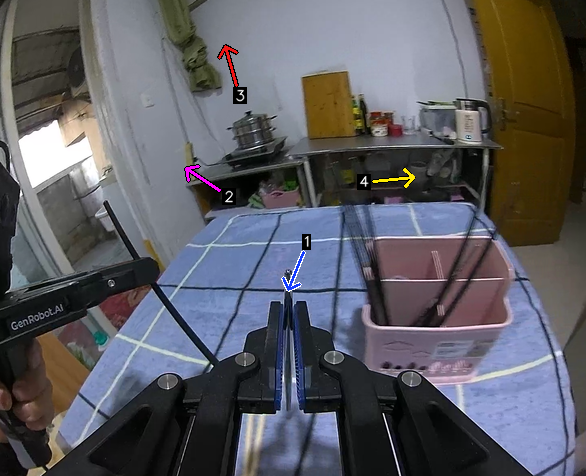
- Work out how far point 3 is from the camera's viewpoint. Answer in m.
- About 1.33 m from the camera.
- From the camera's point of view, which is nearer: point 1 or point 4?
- Point 1 is closer.
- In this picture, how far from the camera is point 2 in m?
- About 1.41 m.
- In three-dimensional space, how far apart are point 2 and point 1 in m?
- That's roughly 1.51 m.
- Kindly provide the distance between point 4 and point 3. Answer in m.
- Close to 1.57 m.
